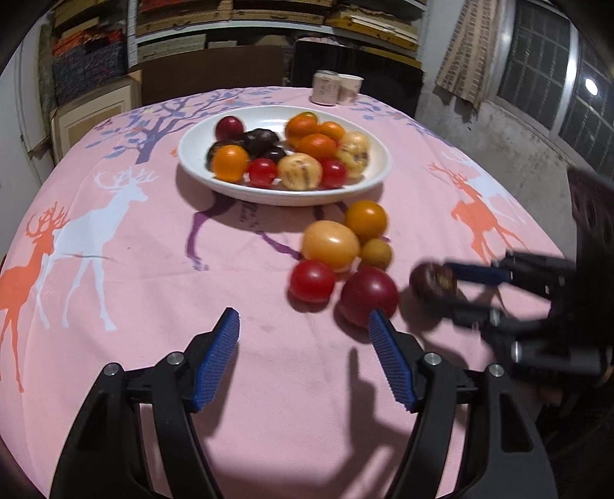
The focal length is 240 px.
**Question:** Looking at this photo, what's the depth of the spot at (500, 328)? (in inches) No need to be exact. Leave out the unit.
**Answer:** 3

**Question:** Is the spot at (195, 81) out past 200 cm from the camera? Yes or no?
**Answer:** No.

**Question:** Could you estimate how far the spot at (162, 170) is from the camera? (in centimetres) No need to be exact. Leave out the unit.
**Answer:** 25

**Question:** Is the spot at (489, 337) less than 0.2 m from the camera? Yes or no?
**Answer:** Yes.

